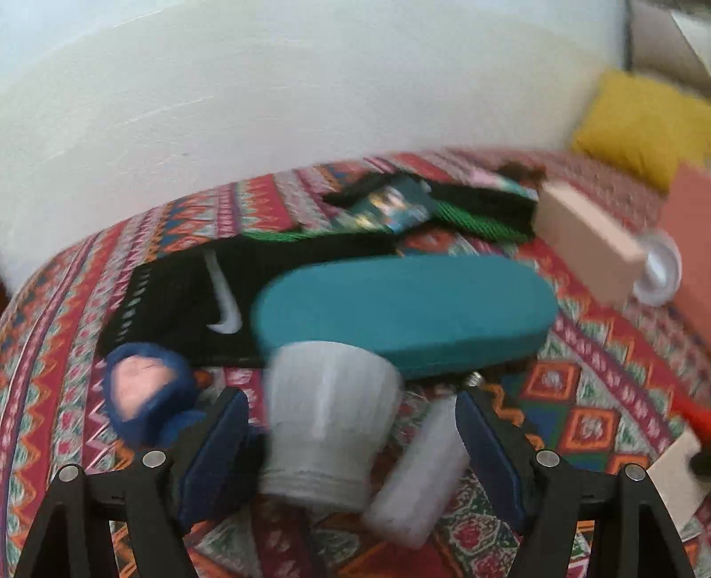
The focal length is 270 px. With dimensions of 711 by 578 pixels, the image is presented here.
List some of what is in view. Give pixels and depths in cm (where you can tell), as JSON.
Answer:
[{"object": "plain white wall", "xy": [276, 98], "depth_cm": 41.4}, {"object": "yellow cushion", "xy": [640, 122]}]

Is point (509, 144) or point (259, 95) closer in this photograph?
point (259, 95)

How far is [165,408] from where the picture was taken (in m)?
0.115

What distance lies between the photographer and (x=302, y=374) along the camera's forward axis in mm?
117

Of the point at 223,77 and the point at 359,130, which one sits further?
the point at 359,130

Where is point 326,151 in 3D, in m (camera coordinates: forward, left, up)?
(0.510, 0.052, 0.298)

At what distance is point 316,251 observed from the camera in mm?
248

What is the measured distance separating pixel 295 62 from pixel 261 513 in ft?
2.024

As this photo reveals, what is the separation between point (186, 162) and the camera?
429mm

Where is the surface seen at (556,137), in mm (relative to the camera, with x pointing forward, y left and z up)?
(617, -654, 520)

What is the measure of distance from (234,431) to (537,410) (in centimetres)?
18.4

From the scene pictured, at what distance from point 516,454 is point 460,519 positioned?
90mm

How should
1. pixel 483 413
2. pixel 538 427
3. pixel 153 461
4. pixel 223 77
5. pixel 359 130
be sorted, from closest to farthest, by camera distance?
pixel 153 461, pixel 483 413, pixel 538 427, pixel 223 77, pixel 359 130

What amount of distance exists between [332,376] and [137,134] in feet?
1.910

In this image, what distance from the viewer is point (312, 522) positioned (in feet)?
0.373

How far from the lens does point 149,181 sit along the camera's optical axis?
16.49 inches

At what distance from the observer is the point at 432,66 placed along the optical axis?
43.6cm

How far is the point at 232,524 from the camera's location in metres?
0.108
